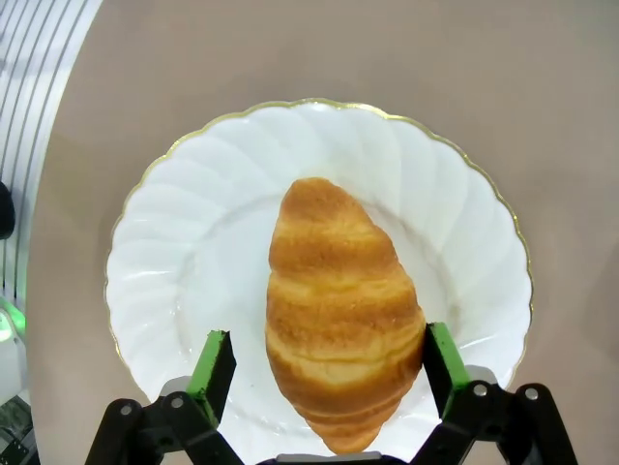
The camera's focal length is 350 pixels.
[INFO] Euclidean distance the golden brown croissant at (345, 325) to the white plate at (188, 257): 8.6 cm.
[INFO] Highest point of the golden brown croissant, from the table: 5.2 cm.
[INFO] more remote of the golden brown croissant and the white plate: The white plate.
